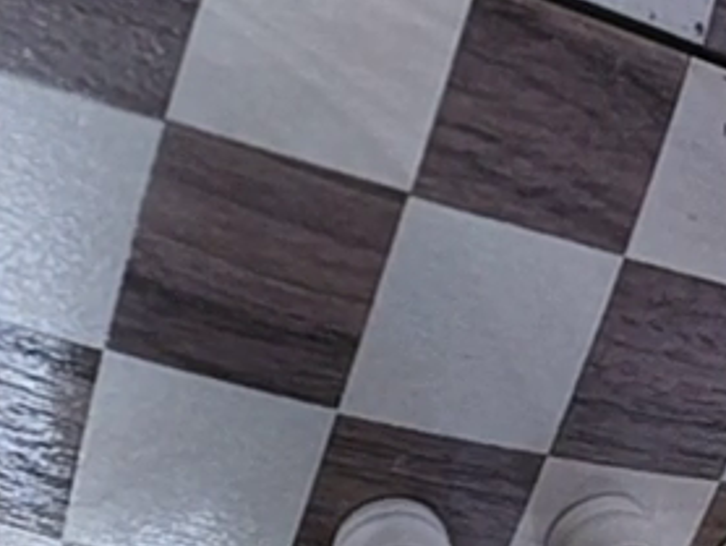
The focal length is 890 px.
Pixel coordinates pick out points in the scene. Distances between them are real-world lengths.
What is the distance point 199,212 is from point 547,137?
0.143ft

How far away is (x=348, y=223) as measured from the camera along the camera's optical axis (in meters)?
0.108

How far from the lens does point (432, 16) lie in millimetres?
102

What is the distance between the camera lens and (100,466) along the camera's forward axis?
4.42 inches

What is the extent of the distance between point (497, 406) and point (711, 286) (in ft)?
0.112

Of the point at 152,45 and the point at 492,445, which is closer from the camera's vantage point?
the point at 152,45

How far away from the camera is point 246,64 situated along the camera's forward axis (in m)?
0.100

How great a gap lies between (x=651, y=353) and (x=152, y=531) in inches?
2.85

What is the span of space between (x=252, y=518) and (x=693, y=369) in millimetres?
65

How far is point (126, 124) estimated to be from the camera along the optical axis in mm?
100

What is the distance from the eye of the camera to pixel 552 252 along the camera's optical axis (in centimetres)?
11.2

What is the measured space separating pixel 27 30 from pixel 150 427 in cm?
5.2

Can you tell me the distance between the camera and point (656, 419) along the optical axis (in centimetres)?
12.2

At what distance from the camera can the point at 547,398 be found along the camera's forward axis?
0.119m

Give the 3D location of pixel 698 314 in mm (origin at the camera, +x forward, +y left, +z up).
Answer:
(119, -47, -7)

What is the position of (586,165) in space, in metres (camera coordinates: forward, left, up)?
(0.110, -0.028, 0.013)

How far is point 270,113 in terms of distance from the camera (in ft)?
0.336

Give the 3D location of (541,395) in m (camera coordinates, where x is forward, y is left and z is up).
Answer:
(0.118, -0.024, -0.017)

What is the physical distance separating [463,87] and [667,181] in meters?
0.031
